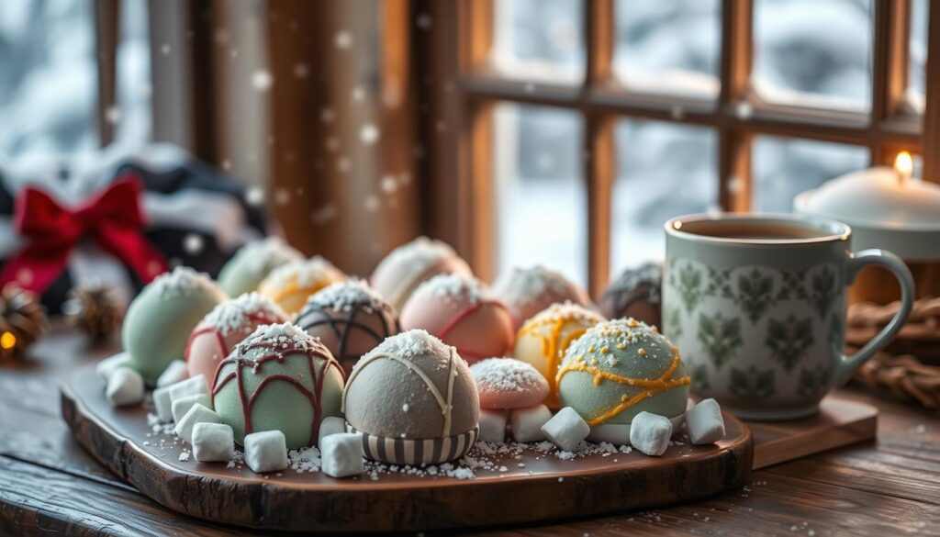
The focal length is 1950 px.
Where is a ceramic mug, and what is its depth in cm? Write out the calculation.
Position in the image: (768, 308)
Edge pixels: (663, 280), (890, 339)
Size in pixels = √((890 − 663)² + (339 − 280)²) = 235 px
Physical size ≈ 11.5 cm
Distance = focal length × physical size / size in pixels = 1950 × 11.5 / 235 = 95.4 cm
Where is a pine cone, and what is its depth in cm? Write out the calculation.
Position in the image: (94, 311)
Edge pixels: (70, 293), (117, 329)
Size in pixels = √((117 − 70)² + (329 − 293)²) = 59 px
Physical size ≈ 3.6 cm
Distance = focal length × physical size / size in pixels = 1950 × 3.6 / 59 = 119.0 cm
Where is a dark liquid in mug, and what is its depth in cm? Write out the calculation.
Position in the image: (754, 229)
Edge pixels: (684, 228), (829, 233)
Size in pixels = √((829 − 684)² + (233 − 228)²) = 145 px
Physical size ≈ 7.5 cm
Distance = focal length × physical size / size in pixels = 1950 × 7.5 / 145 = 100.9 cm
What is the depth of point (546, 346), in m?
0.950
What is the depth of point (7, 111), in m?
1.479
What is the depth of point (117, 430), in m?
0.937
